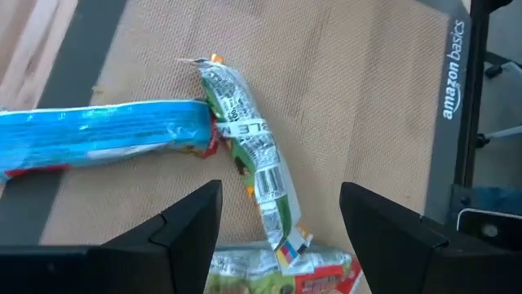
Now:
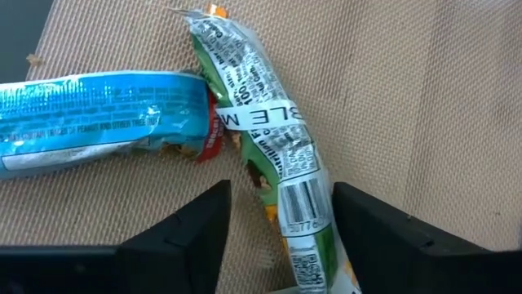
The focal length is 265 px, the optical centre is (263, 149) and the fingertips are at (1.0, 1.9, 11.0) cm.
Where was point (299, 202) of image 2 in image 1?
[267, 180]
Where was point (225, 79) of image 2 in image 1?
[222, 105]
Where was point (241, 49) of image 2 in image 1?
[232, 87]
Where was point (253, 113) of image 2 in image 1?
[239, 126]
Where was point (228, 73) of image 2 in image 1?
[224, 102]
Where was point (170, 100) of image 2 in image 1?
[187, 118]
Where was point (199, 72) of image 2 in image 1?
[205, 99]
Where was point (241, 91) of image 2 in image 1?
[232, 113]
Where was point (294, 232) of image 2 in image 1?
[264, 200]
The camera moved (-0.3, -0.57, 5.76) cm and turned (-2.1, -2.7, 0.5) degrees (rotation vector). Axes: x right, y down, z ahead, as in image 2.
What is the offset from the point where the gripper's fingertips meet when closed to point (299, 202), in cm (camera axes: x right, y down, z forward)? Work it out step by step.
In image 1: (267, 180)
Lens distortion: small
Without the rotation = (267, 180) rotated by (2.1, 2.7, -0.5) degrees = (280, 170)
Disparity in y = 170 − 202 = -32 px
Pixels from centre = 170 − 149 = 21 px
Depth = (focal length × move down − pixels from centre × move ahead) / disparity = (265 × (-0.57) − 21 × 5.76) / (-32) = (-151.05 − 120.96) / (-32) = -272.01 / (-32) = 8.5 cm
Right of the camera = (x − centre x) × depth / focal length = (299 − 263) × 8.5 / 265 = 1.2 cm
Down from the camera = (y − centre y) × depth / focal length = (202 − 149) × 8.5 / 265 = 1.7 cm
Offset = (right, down, depth) − fingertips = (1.2, 1.7, 8.5) − (1.0, 1.9, 11.0) = (0.2, -0.2, -2.5) cm
Would the fingertips close on that exact spot? maybe
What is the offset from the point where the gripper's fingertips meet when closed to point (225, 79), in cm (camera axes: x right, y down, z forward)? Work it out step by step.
In image 1: (222, 105)
Lens distortion: small
Without the rotation = (222, 105) rotated by (2.1, 2.7, -0.5) degrees = (234, 96)
Disparity in y = 96 − 79 = 17 px
Pixels from centre = 96 − 149 = -53 px
Depth = (focal length × move down − pixels from centre × move ahead) / disparity = (265 × (-0.57) − (-53) × 5.76) / 17 = (-151.05 − (-305.28)) / 17 = 154.23 / 17 = 9.1 cm
Right of the camera = (x − centre x) × depth / focal length = (225 − 263) × 9.1 / 265 = -1.3 cm
Down from the camera = (y − centre y) × depth / focal length = (79 − 149) × 9.1 / 265 = -2.4 cm
Offset = (right, down, depth) − fingertips = (-1.3, -2.4, 9.1) − (1.0, 1.9, 11.0) = (-2.3, -4.3, -1.9) cm
Would the fingertips close on that exact spot? no
